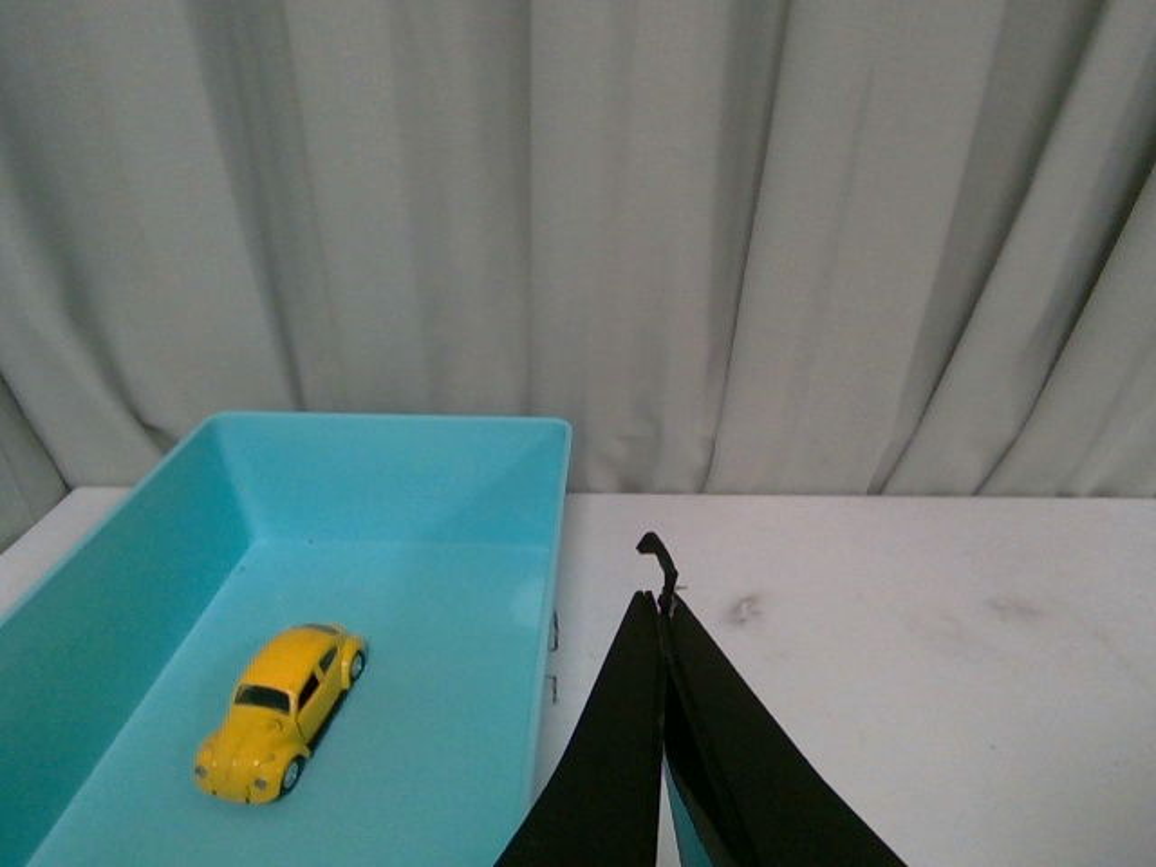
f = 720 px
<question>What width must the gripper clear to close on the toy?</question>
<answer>Looks like 45 mm.</answer>
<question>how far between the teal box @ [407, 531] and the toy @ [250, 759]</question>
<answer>I'd say 201 mm.</answer>
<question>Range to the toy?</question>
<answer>Roughly 333 mm from the viewpoint.</answer>
